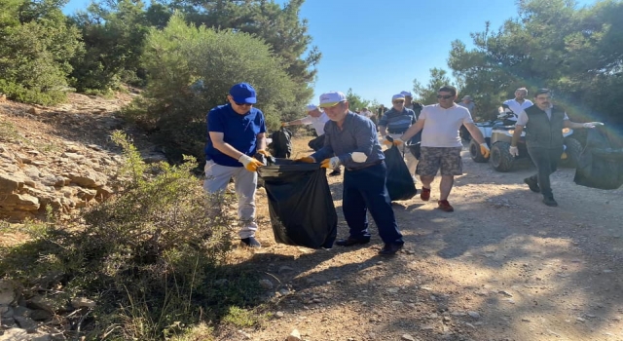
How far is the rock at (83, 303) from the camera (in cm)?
251.4
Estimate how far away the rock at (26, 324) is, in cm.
240.9
